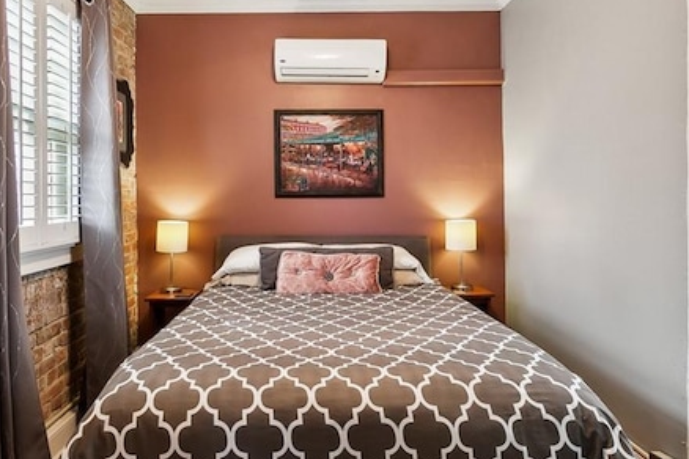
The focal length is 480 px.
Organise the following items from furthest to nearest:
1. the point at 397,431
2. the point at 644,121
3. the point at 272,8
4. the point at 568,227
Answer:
the point at 272,8 > the point at 568,227 > the point at 644,121 > the point at 397,431

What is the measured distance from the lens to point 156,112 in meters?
3.43

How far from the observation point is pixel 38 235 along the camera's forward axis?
2159 mm

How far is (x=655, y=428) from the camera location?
209 cm

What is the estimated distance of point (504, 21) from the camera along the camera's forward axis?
3519 mm

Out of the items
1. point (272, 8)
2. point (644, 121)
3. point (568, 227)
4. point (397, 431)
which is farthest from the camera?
point (272, 8)

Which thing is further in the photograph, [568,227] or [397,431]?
[568,227]

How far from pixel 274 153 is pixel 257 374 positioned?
85.6 inches

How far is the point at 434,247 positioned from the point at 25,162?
265 cm

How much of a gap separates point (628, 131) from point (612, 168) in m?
0.19

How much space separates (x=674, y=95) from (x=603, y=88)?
1.54 feet

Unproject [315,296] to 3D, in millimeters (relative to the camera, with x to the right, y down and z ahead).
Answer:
(-175, 377, 2800)

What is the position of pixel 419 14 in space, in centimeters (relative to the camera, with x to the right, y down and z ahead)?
(54, -159, 352)

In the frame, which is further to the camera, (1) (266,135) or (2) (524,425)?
(1) (266,135)

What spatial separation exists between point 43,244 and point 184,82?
171 centimetres

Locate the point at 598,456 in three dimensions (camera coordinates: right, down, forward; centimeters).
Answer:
(75, 67, 155)

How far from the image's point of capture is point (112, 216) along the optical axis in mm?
2571

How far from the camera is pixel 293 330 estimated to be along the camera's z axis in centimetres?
210

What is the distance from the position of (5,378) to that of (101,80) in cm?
156

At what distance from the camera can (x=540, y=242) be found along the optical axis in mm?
3116

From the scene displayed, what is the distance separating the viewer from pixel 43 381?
90.1 inches

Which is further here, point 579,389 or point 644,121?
point 644,121

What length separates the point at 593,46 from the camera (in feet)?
7.89
